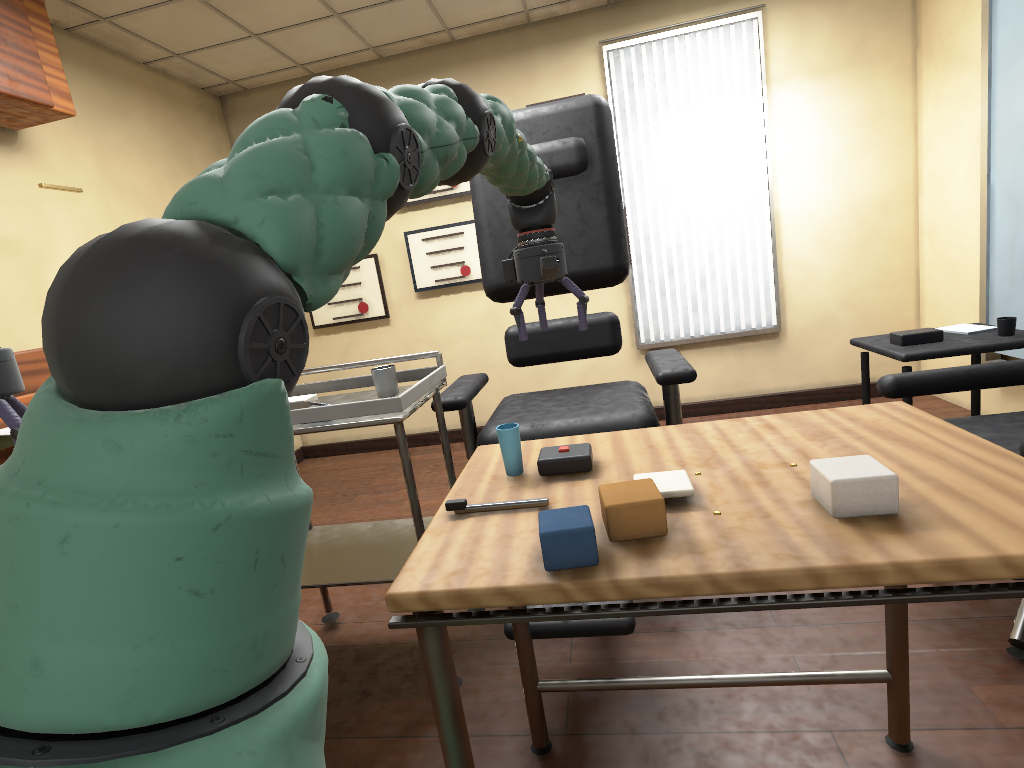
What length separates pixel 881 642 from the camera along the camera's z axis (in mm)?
1572

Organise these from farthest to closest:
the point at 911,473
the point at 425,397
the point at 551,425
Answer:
the point at 551,425 → the point at 425,397 → the point at 911,473

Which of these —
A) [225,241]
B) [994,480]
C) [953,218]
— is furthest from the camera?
[953,218]

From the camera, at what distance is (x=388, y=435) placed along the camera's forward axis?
14.093ft

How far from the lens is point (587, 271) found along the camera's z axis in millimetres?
2231

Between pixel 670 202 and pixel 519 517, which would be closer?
pixel 519 517

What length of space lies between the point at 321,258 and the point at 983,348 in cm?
262.9

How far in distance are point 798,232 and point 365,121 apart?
3.838 meters

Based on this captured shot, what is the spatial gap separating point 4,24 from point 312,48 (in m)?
1.621

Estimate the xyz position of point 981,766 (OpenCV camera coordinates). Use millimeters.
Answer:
(997, 812, 1185)

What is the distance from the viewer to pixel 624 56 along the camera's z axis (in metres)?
3.491

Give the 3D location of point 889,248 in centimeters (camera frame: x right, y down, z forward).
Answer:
(238.4, -85.6, 352.5)

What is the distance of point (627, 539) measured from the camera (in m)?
0.750

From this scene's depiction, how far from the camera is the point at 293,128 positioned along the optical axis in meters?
0.336

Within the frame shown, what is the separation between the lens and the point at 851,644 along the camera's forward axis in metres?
1.582

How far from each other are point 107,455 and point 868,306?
4227 mm

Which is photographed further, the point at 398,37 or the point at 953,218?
the point at 398,37

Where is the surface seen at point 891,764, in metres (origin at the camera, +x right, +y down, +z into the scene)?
(0.830, 0.832, 1.220)

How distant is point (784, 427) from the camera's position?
1.089 meters

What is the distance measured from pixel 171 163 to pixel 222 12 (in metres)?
0.971

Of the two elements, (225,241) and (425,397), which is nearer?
(225,241)

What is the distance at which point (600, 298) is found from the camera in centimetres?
384.6

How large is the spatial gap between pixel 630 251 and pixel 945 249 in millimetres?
1794
